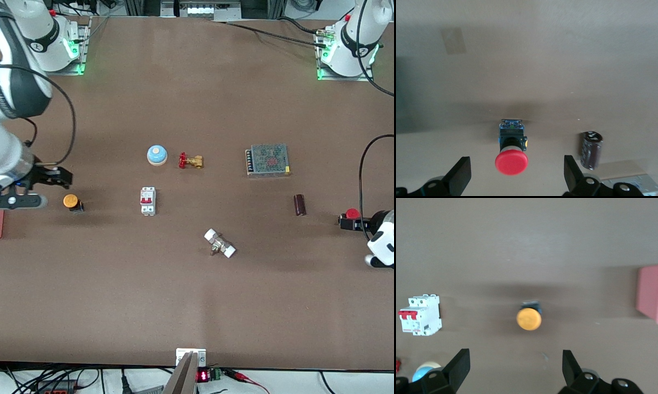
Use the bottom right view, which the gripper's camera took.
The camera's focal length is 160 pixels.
Which sits in front relative to the camera, the yellow-orange button at (529,318) or the point at (630,248)?

The yellow-orange button at (529,318), by the look of it.

Find the depth of the point at (570,361). Measure in cm.

Maybe 12.5 centimeters.

Find the distance between the point at (501,256) and the camera. Measure in cm.

Maybe 32.8 centimeters.

